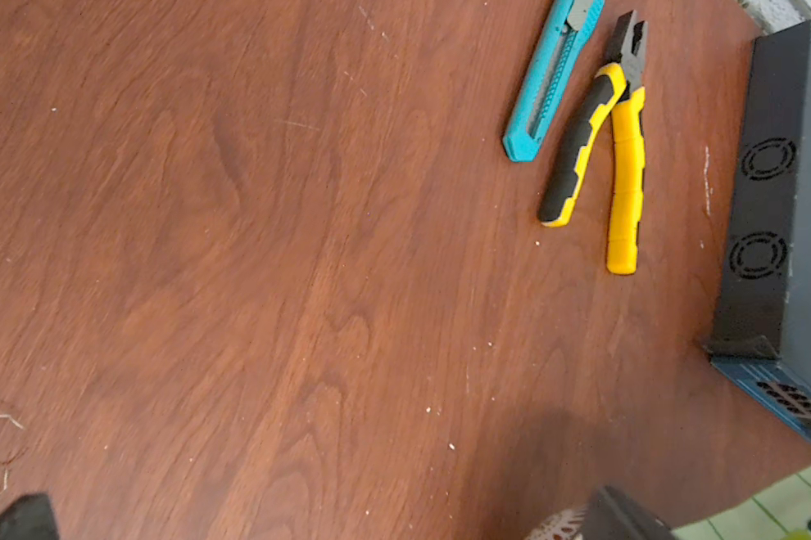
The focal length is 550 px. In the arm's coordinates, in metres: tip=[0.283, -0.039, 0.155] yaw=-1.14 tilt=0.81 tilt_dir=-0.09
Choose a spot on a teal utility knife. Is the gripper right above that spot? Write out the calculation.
Teal utility knife: at (573, 15)
Where the gripper would land: (156, 404)
Offset right in the picture ≈ 0.252 m
Offset up in the picture ≈ 0.213 m
Picture right, in the arm's axes = (cos(yaw), sin(yaw)) = (cos(-1.14), sin(-1.14)) = (0.418, -0.909)
Picture up, in the arm's axes = (-sin(yaw), cos(yaw)) = (0.909, 0.418)
Move = offset right × picture right + offset up × picture up = 0.252 × (0.418, -0.909) + 0.213 × (0.909, 0.418) = (0.299, -0.140) m
New position = tip + move = (0.283, -0.039) + (0.299, -0.140) = (0.582, -0.179) m
Length of the move = √(0.299² + (-0.140)²) = 0.330 m
Lined up (within 0.02 m)? 0.330 ≥ 0.02, so no
